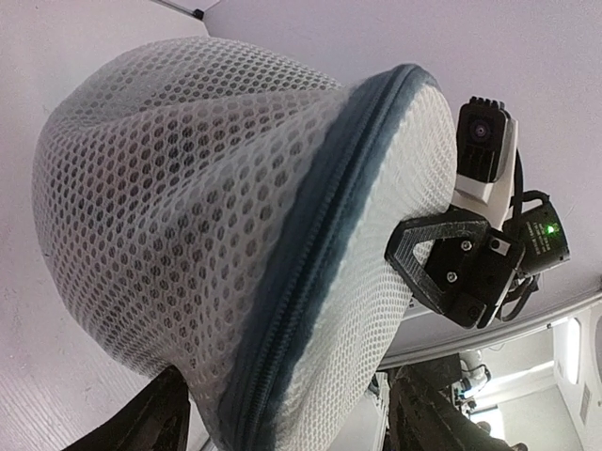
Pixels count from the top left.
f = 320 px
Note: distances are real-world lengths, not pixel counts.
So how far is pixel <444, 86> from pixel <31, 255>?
73.7 centimetres or so.
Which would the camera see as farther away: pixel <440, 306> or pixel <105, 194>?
Looks like pixel <440, 306>.
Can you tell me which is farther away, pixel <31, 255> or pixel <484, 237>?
It's pixel <31, 255>.
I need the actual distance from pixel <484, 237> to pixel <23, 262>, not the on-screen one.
36.4 centimetres
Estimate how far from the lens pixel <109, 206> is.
About 7.4 centimetres from the camera.
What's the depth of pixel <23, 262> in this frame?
Roughly 21.5 centimetres.
